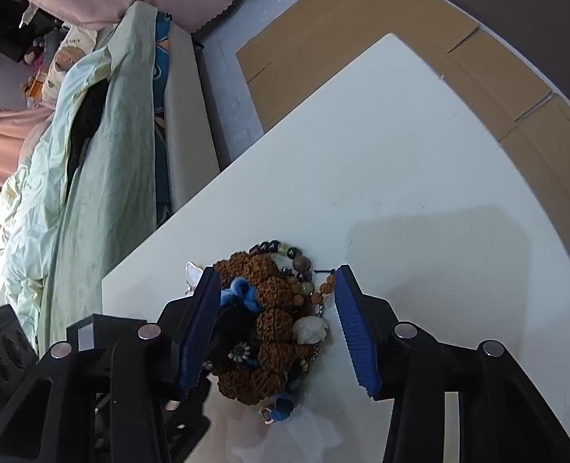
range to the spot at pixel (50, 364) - 6.0 centimeters.
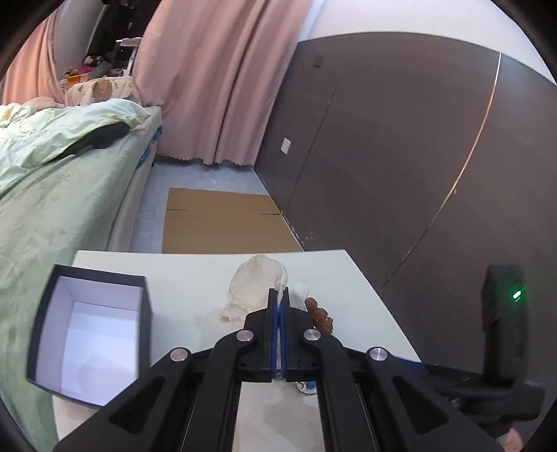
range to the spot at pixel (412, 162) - 57.8 centimeters.
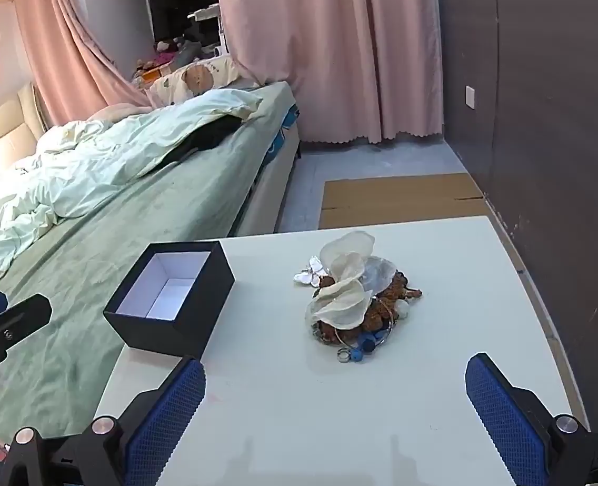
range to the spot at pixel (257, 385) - 27.0 centimeters.
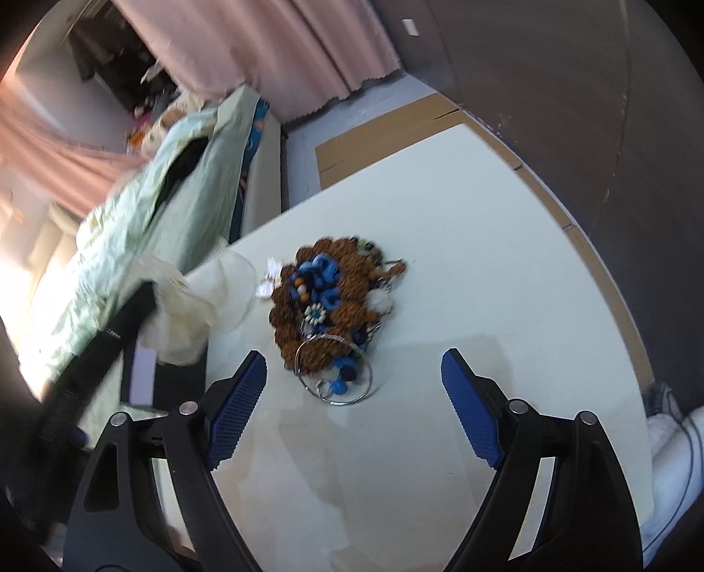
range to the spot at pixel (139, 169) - 126.3 centimeters.
